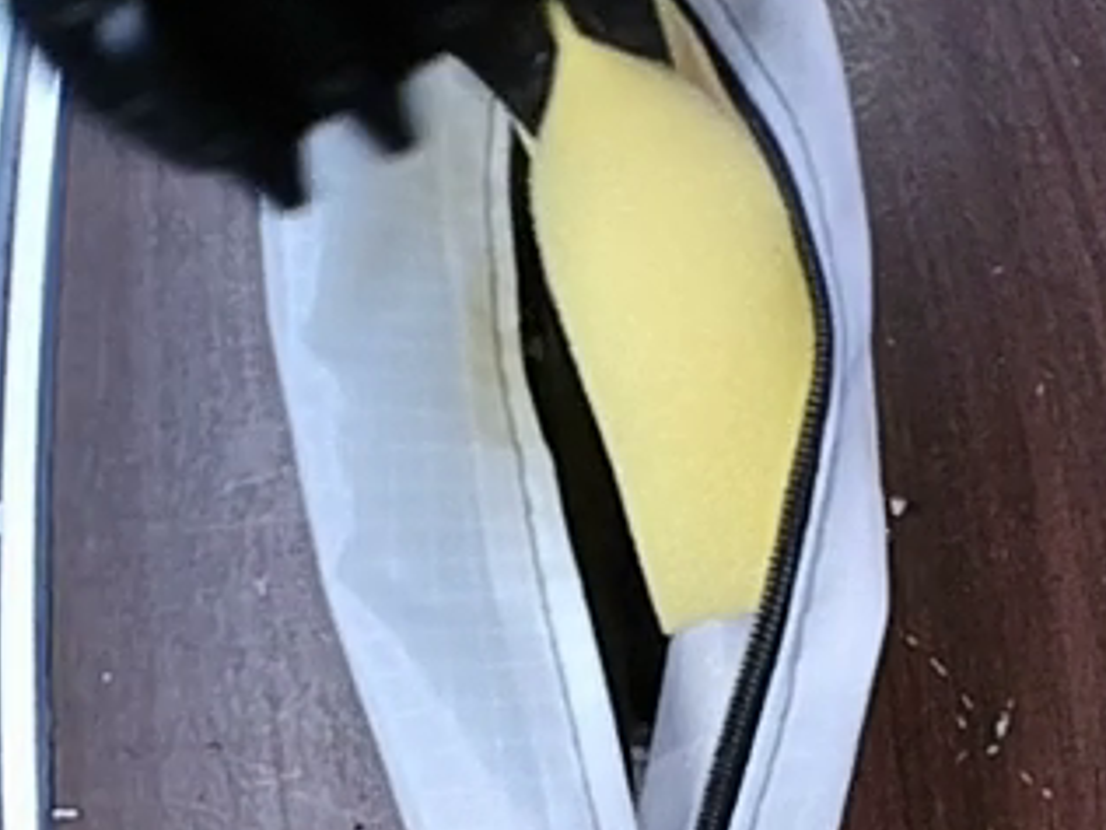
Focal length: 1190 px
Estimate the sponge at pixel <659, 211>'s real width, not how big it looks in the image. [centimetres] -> 2.9 centimetres
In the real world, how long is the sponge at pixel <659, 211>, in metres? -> 0.064 metres
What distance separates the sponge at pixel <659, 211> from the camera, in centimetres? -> 13.3 centimetres
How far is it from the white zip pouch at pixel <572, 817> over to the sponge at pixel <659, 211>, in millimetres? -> 75 millimetres
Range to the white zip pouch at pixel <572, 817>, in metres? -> 0.141 metres
